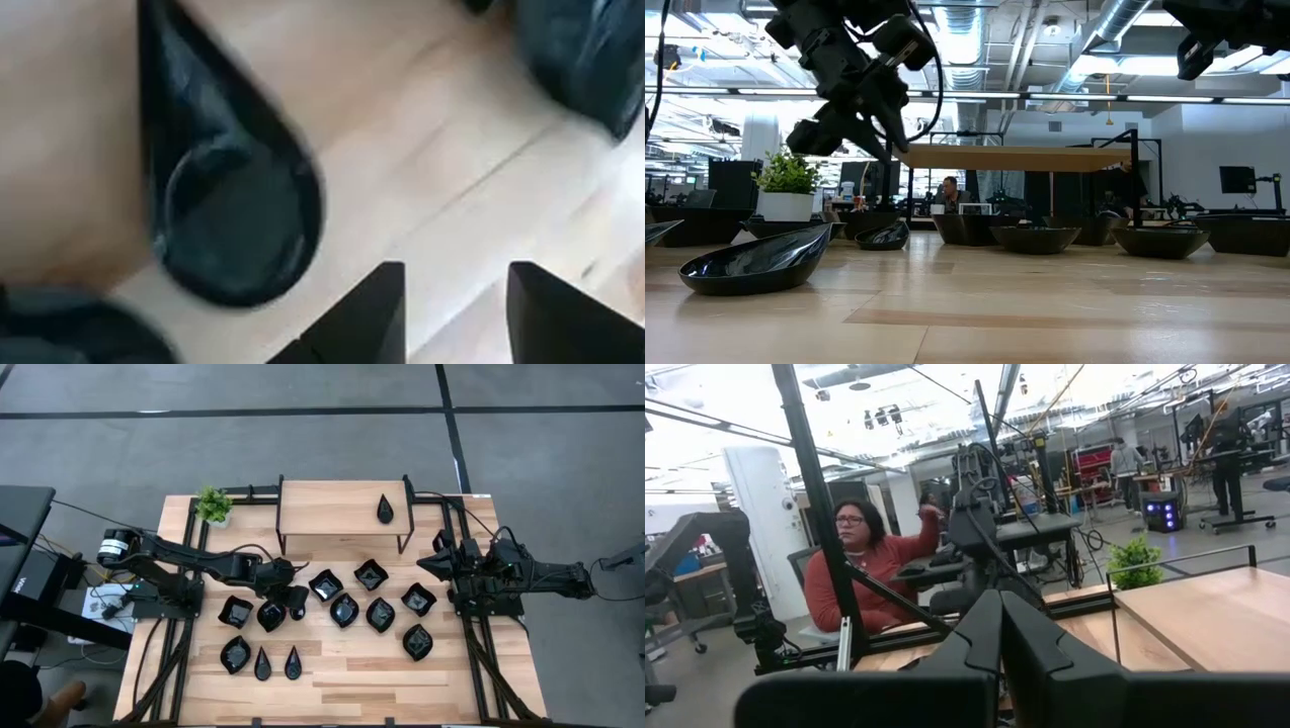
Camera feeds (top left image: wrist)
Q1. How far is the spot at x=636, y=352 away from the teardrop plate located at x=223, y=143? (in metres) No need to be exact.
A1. Approximately 0.12 metres.

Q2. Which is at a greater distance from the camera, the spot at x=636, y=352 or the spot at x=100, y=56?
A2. It's the spot at x=100, y=56.

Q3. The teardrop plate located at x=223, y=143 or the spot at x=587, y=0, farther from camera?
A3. The spot at x=587, y=0, by depth.

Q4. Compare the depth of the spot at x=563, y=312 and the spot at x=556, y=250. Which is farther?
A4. It would be the spot at x=556, y=250.

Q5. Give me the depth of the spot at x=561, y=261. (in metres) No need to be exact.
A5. Roughly 0.26 metres.

